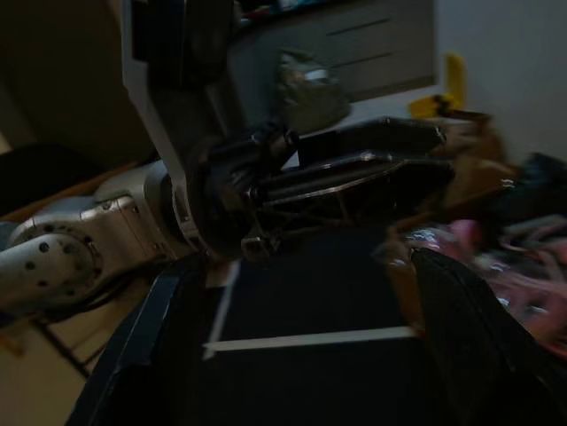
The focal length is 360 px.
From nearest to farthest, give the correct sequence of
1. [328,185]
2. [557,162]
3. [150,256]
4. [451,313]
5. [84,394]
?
[84,394] → [451,313] → [328,185] → [150,256] → [557,162]

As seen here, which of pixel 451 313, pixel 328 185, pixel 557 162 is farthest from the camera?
pixel 557 162

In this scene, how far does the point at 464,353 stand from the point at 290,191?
0.247ft

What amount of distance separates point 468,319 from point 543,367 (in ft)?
0.049

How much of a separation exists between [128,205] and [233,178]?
73 mm

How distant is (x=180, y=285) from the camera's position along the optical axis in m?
0.083

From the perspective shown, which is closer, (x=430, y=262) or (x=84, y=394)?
(x=84, y=394)

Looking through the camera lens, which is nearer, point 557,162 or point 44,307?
point 44,307

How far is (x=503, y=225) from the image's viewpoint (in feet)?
2.777

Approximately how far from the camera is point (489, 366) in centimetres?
6.8

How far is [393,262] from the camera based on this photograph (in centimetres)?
80.7

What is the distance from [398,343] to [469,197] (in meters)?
0.411

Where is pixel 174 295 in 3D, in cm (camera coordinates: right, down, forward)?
(-2.4, 1.9, 7.9)

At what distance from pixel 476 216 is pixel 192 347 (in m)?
0.995

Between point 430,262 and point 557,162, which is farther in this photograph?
point 557,162

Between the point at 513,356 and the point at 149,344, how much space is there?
0.219 feet

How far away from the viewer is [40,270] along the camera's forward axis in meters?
0.190

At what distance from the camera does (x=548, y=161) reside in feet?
2.952

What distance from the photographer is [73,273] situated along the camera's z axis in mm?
194

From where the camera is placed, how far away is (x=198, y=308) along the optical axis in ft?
0.301

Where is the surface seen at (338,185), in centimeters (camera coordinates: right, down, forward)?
(1.9, -0.7, 12.2)

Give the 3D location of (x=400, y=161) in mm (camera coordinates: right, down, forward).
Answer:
(38, -14, 115)

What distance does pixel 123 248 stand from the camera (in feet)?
0.639
